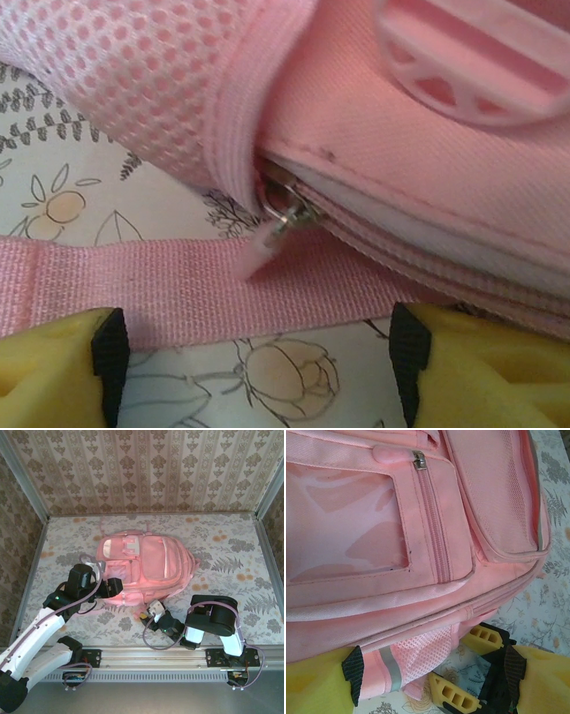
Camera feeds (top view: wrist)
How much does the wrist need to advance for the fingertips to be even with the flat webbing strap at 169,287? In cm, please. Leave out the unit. 1.3
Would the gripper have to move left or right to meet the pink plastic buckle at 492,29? right
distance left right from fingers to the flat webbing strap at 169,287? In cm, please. 2.1 left
